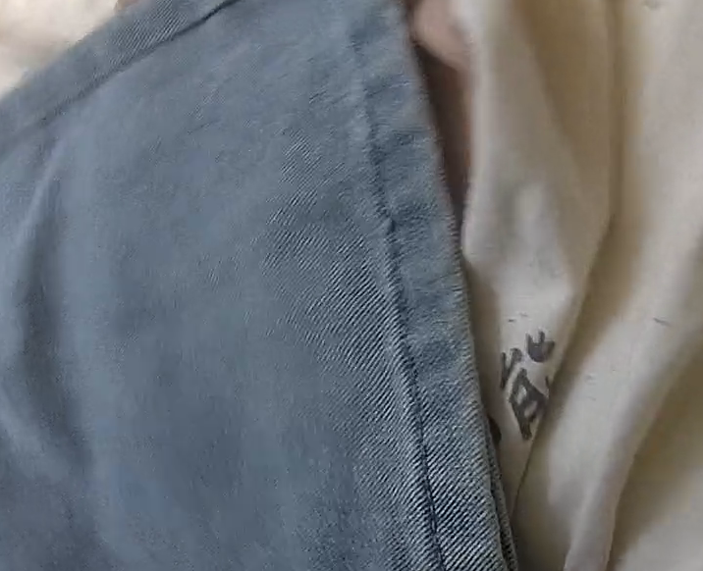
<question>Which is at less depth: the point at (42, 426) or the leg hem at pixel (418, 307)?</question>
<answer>leg hem at pixel (418, 307)</answer>
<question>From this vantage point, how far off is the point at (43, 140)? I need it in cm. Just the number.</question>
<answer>26.2</answer>
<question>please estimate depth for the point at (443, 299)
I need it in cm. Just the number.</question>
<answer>16.1</answer>
